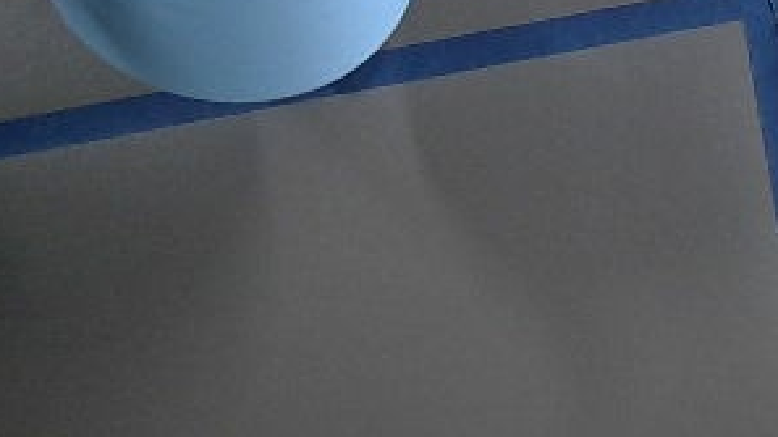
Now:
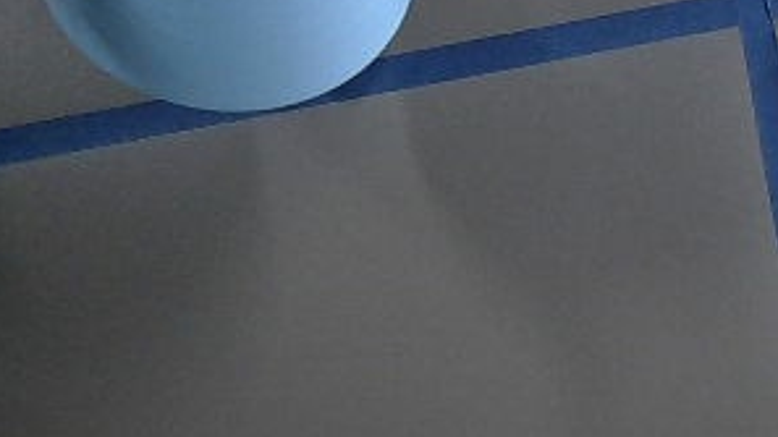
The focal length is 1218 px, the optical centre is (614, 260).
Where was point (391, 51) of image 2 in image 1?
[393, 43]
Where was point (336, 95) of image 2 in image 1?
[338, 87]
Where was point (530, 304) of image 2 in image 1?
[531, 299]
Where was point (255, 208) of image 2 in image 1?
[256, 201]
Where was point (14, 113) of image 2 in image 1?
[14, 106]
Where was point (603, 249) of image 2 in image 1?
[605, 244]
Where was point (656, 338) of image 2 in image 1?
[657, 333]
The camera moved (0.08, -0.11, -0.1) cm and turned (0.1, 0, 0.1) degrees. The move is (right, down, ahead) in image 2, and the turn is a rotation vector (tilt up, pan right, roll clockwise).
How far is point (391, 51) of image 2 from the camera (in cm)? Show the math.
In image 1: (393, 43)
Lens distortion: small
With the camera's turn undone = (393, 43) rotated by (-0.1, 0, -0.1) degrees = (393, 46)
Parallax in y = 46 - 51 = -5 px, too small to triangulate
Depth by eye ~ 33.8 cm
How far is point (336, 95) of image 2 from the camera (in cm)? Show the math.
In image 1: (338, 87)
Lens distortion: small
With the camera's turn undone = (338, 87) rotated by (-0.1, 0, -0.1) degrees = (338, 90)
Parallax in y = 90 - 95 = -5 px, too small to triangulate
Depth by eye ~ 33.8 cm
